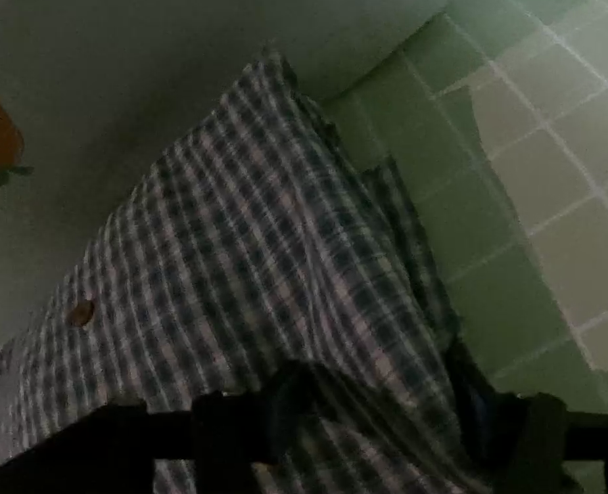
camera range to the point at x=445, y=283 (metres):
0.20
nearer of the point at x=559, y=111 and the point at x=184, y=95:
point at x=559, y=111
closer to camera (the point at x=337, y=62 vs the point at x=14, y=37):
point at x=14, y=37
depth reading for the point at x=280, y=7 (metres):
0.23
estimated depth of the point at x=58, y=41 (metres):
0.19
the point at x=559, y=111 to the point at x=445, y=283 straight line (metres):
0.10
